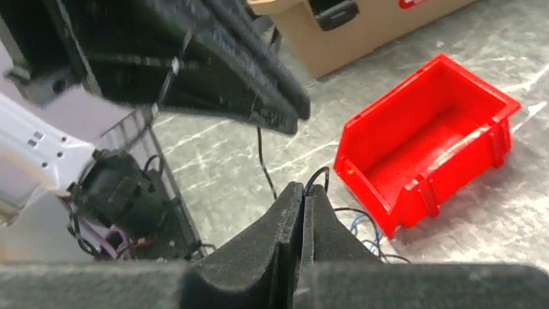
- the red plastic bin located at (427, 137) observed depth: 52.2 centimeters
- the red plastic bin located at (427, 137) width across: 13.0 centimeters
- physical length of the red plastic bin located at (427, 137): 18.4 centimeters
